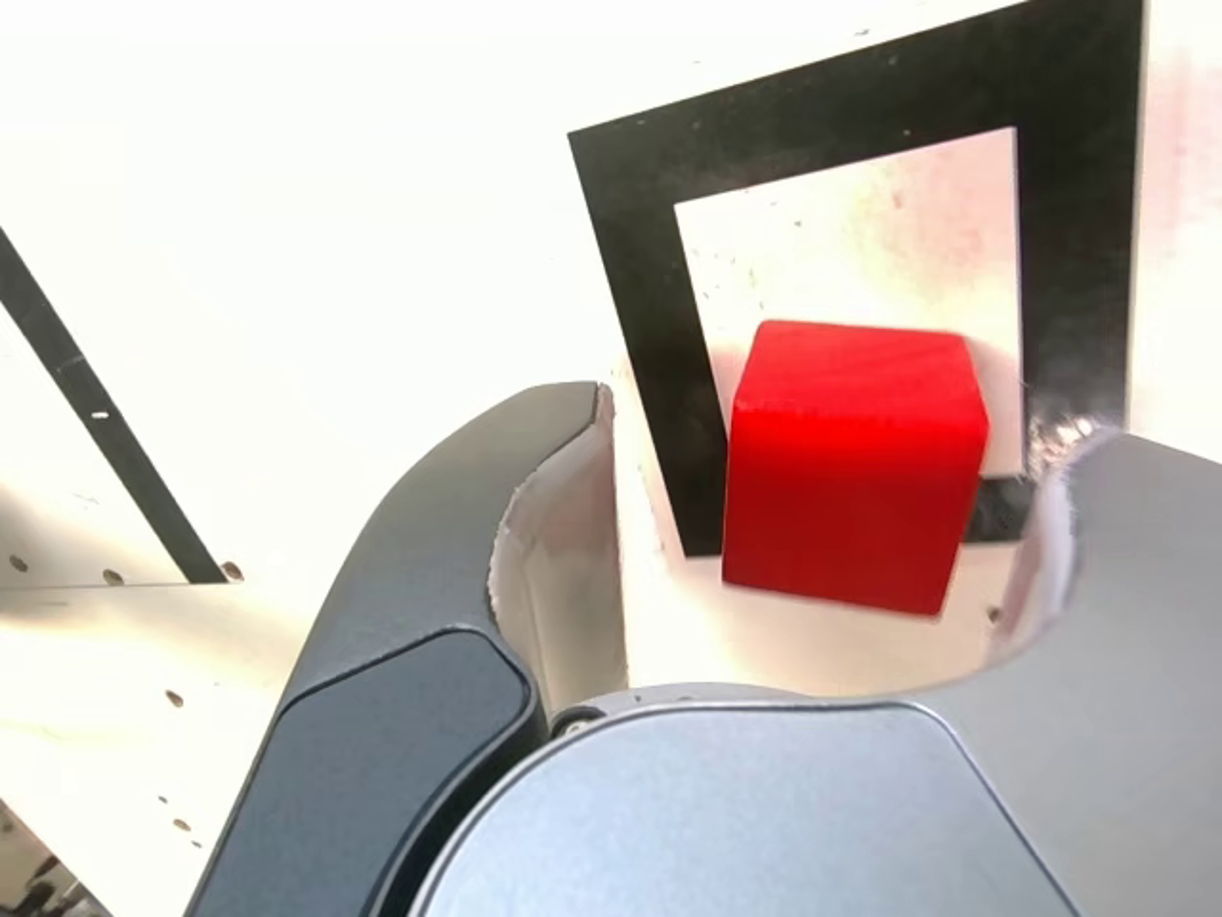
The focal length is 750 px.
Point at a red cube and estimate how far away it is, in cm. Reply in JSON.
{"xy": [852, 467], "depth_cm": 12.1}
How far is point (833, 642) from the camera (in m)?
0.196
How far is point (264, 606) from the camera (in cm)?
26.3
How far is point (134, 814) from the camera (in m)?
0.400
